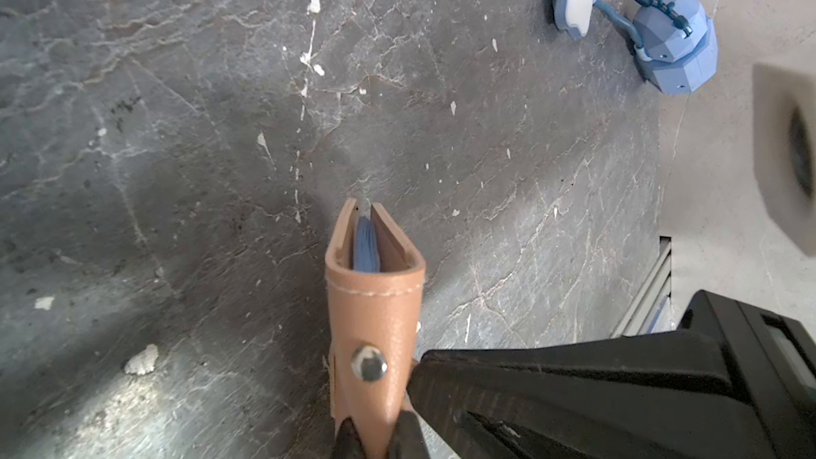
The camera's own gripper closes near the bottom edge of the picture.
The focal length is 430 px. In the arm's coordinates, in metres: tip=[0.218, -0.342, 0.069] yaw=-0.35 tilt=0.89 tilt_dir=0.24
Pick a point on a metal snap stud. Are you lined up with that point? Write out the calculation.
Metal snap stud: pixel (369, 366)
Spot straight below the gripper: (245, 375)
Error right in the image ≈ -0.010 m (as if seen from straight overhead; perspective puts the point's pixel right of the landing spot)
Error up in the image ≈ 0.022 m
Image right, in the arm's axes = (cos(yaw), sin(yaw)) = (cos(-0.35), sin(-0.35)) = (0.939, -0.343)
Image up, in the arm's axes = (-sin(yaw), cos(yaw)) = (0.343, 0.939)
Move = error right × image right + error up × image up = -0.010 × (0.939, -0.343) + 0.022 × (0.343, 0.939) = (-0.002, 0.024) m
New position = tip + move = (0.218, -0.342) + (-0.002, 0.024) = (0.216, -0.318) m
Distance to move = √((-0.002)² + 0.024²) = 0.024 m
Lined up (within 0.02 m)? 0.024 ≥ 0.02, so no
